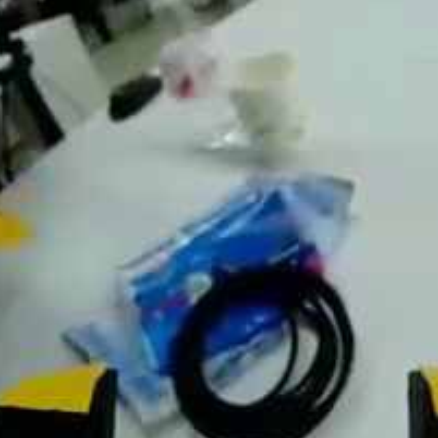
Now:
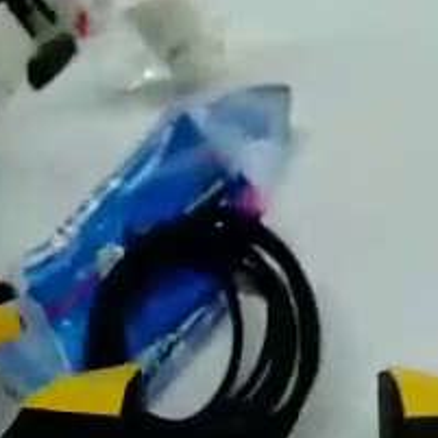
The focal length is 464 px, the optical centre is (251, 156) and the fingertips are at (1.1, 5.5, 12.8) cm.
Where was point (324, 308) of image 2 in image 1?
[360, 346]
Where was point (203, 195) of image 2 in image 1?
[282, 253]
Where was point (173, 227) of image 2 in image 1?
[255, 272]
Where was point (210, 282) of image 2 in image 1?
[276, 314]
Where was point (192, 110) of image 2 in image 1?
[280, 187]
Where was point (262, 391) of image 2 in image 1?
[307, 392]
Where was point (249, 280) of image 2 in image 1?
[307, 319]
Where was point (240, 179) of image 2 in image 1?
[310, 247]
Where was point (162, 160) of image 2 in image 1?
[251, 220]
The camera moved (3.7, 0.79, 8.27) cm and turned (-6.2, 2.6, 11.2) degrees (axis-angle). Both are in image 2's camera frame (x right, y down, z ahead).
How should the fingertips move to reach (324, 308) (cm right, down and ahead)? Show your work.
In image 1: (360, 346)
Lens distortion: too large to triangulate
Depth by eye ≈ 17.5 cm
Right of the camera ≈ 2.9 cm
Down from the camera ≈ 6.0 cm
From the fingertips = (right, down, depth) − fingertips = (2.9, 6.0, 17.5) − (1.1, 5.5, 12.8) = (1.8, 0.5, 4.7) cm
Is that point where the fingertips would close? no
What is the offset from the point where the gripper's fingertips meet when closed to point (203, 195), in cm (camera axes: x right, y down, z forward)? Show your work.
In image 1: (282, 253)
Lens distortion: small
Without the rotation = (282, 253) rotated by (6.2, -2.6, -11.2) degrees = (274, 196)
Parallax in x = 274 − 203 = 71 px
Pixels from centre = 274 − 251 = 23 px
Depth = (focal length × move right − pixels from centre × move ahead) / parallax = (464 × 3.7 − 23 × 8.27) / 71 = (1716.8 − 190.21) / 71 = 1526.59 / 71 = 21.5 cm
Right of the camera = (x − centre x) × depth / focal length = (203 − 251) × 21.5 / 464 = -2.2 cm
Down from the camera = (y − centre y) × depth / focal length = (195 − 156) × 21.5 / 464 = 1.8 cm
From the fingertips = (right, down, depth) − fingertips = (-2.2, 1.8, 21.5) − (1.1, 5.5, 12.8) = (-3.3, -3.7, 8.7) cm
Is that point where the fingertips would close? no
